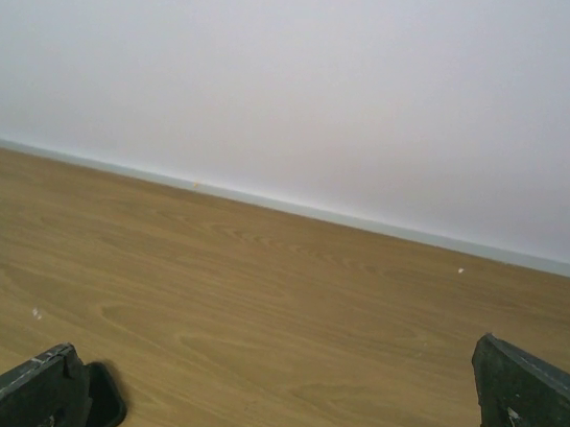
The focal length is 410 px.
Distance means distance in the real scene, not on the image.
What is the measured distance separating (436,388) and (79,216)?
1.725 feet

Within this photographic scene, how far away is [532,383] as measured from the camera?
74mm

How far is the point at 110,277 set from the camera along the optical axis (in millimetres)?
513

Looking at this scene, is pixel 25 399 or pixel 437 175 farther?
pixel 437 175

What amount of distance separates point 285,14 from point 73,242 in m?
0.408

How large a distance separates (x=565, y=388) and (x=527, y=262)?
51.7cm

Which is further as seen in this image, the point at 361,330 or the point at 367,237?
the point at 367,237

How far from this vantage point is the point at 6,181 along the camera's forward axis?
2.221 feet

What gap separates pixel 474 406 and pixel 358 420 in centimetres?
11.0

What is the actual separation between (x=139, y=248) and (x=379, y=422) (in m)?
0.365

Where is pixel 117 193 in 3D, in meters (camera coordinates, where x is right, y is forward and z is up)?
(-0.263, 0.636, 0.031)

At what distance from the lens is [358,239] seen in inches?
21.25

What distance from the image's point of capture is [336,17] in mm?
423

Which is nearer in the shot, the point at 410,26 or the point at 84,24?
the point at 410,26

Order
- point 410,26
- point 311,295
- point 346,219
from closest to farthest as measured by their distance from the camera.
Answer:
point 410,26, point 311,295, point 346,219

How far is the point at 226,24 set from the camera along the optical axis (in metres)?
0.471

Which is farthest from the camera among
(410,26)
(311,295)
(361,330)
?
(311,295)

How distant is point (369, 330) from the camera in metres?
0.442

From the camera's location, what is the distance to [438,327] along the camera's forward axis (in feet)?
1.447

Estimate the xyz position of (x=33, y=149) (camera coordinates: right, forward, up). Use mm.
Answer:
(-471, 757, 119)

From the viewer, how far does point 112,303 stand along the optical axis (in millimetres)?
484

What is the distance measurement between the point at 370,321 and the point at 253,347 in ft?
0.432

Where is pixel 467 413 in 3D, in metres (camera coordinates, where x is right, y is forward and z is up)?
(0.169, 0.373, -0.186)
